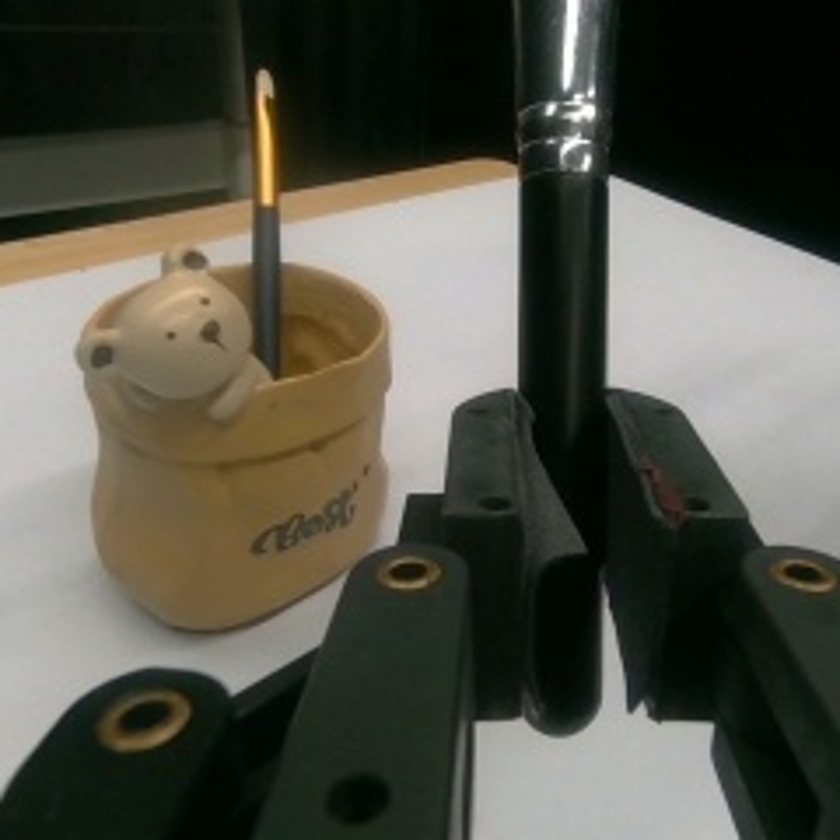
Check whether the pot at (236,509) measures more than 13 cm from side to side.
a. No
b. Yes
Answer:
a
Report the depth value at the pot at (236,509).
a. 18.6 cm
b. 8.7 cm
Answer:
a
